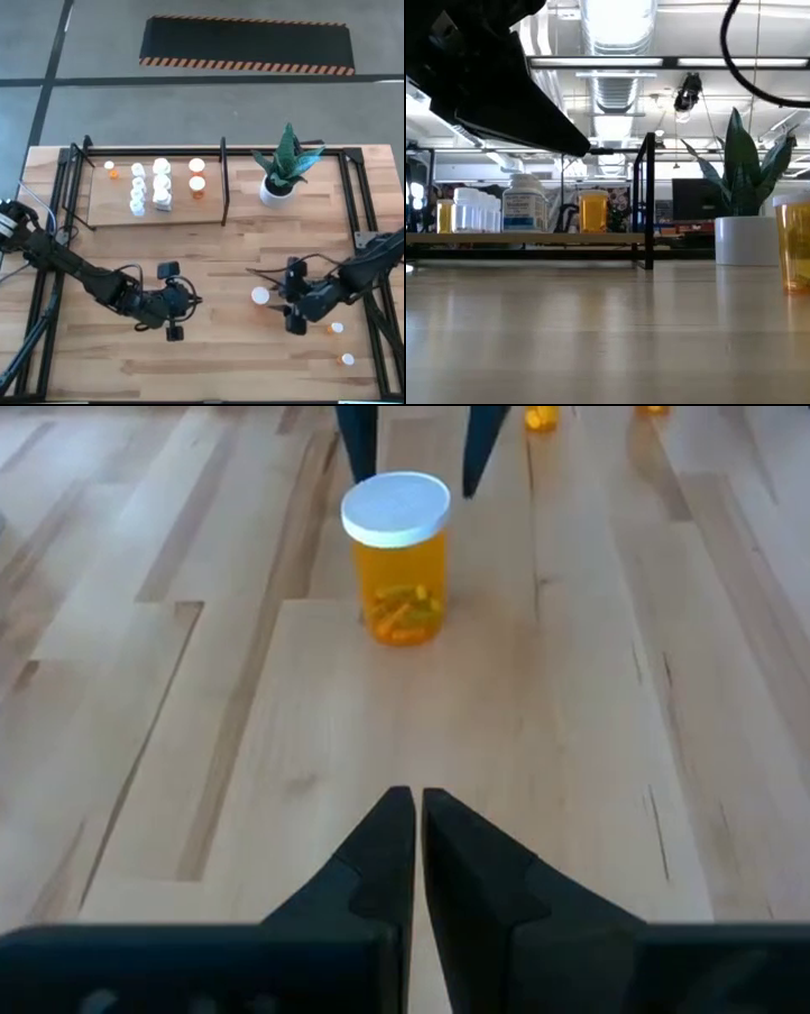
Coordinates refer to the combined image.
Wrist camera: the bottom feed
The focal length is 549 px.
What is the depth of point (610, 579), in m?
0.275
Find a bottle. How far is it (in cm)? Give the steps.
Location: (397, 558)
Edges: (387, 645), (398, 471)
Apparent span = √((398 − 387)² + (645 − 471)²) = 174 px
Physical span ≈ 7.6 cm
Depth = focal length × physical span ÷ apparent span = 549 × 7.6 ÷ 174 = 24.0 cm
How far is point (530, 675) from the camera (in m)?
0.244
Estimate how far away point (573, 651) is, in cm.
25.0
